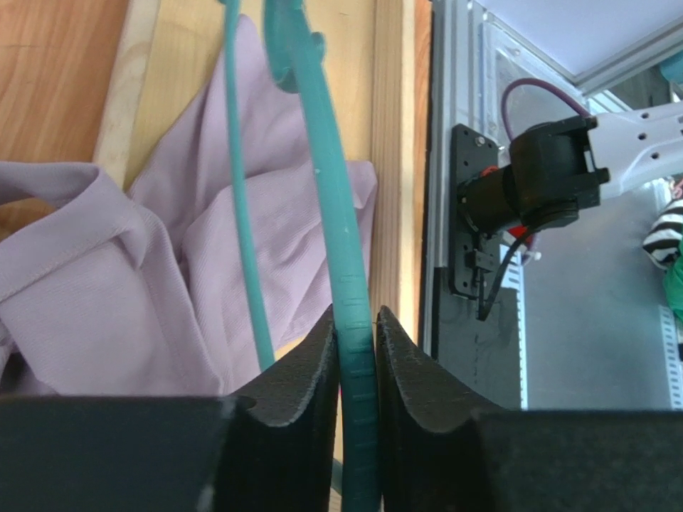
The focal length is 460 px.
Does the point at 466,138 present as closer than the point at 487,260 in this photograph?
No

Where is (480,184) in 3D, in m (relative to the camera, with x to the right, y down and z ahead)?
(0.143, -0.073, 0.468)

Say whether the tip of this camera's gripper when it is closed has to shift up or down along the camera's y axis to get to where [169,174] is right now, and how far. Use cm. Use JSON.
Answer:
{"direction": "up", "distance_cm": 7.8}

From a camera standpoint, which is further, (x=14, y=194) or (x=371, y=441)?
(x=14, y=194)

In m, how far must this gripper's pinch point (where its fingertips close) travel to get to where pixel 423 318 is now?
0.31

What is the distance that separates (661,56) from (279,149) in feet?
2.01

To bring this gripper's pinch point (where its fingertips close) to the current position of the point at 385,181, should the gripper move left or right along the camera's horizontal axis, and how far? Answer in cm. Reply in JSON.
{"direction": "right", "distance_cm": 3.4}

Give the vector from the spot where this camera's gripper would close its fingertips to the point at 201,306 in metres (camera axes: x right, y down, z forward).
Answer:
(-0.090, 0.010, 0.134)

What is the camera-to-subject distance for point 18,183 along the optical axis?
243 mm

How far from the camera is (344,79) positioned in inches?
17.75

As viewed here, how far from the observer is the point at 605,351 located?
1.924 ft

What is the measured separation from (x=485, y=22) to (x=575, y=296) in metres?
0.38

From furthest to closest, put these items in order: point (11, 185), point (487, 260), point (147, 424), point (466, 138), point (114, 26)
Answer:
point (466, 138)
point (487, 260)
point (114, 26)
point (11, 185)
point (147, 424)

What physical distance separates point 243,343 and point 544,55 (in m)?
0.63

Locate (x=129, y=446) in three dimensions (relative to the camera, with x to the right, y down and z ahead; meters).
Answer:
(-0.014, 0.013, 0.032)

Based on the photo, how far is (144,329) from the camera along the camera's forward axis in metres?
0.26

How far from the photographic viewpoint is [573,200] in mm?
382

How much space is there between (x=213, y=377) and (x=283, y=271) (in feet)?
0.31

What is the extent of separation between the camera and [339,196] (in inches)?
4.87

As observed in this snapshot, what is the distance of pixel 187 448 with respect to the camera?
0.03m

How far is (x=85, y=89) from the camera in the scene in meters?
0.33

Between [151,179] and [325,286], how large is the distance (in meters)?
0.14

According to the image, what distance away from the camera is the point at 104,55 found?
13.24 inches

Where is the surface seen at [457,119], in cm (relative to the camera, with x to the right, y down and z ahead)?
(13.6, -16.1, 53.7)

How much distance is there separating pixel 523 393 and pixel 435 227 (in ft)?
0.67

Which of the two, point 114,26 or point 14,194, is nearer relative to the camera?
point 14,194

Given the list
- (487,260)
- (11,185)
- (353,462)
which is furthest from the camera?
(487,260)
